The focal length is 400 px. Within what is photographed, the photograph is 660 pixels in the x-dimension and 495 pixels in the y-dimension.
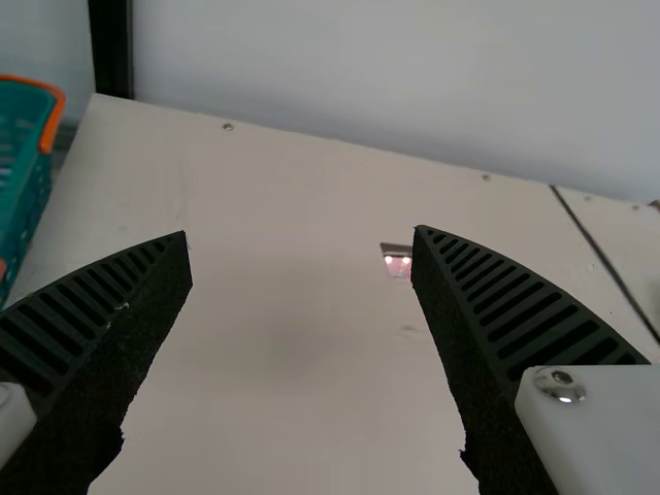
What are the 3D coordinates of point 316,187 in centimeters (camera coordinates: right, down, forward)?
(-1.9, -7.2, 54.0)

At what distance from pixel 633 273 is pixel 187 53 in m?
0.763

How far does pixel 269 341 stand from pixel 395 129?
1.429ft

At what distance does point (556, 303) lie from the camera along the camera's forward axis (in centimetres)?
8.9

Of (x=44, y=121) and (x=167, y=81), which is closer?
(x=44, y=121)

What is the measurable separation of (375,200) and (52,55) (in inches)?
17.73

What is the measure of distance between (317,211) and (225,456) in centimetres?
29.5

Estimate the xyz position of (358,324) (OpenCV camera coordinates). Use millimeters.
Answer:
(30, 88, 429)

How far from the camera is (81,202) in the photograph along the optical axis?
40.2 cm

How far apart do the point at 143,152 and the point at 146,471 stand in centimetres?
34.0

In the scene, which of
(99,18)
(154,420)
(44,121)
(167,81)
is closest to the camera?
(154,420)

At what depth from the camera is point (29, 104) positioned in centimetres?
39.8

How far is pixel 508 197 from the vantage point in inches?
26.62

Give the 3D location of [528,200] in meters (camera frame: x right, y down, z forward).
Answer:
(0.342, -0.070, 0.691)

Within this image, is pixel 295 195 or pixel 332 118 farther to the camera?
pixel 332 118

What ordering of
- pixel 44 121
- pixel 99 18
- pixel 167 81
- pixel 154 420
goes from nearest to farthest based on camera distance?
pixel 154 420 → pixel 44 121 → pixel 99 18 → pixel 167 81

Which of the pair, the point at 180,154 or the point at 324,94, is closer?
the point at 180,154

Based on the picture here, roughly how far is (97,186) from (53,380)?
0.405 metres

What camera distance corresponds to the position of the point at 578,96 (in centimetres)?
65.9

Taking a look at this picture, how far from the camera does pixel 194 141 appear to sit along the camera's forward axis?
0.511 metres

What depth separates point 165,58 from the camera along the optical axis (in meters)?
0.517

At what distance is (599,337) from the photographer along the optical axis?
80mm

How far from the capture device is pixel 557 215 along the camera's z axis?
69.3 cm
